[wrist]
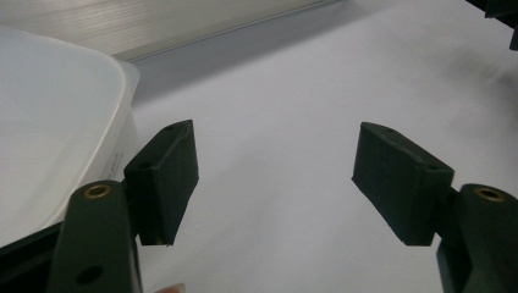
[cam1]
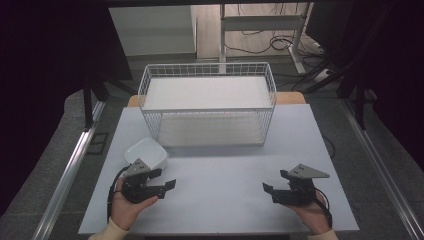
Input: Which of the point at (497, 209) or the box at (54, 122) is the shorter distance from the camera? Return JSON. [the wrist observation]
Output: {"value": "point at (497, 209)"}
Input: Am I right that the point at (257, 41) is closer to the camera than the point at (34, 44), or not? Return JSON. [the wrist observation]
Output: {"value": false}
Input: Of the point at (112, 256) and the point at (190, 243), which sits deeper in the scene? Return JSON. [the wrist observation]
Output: {"value": "point at (190, 243)"}
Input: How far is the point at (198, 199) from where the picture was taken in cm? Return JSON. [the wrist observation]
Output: {"value_cm": 17.4}
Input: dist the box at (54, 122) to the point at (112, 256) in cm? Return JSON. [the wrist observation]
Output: {"value_cm": 10.7}
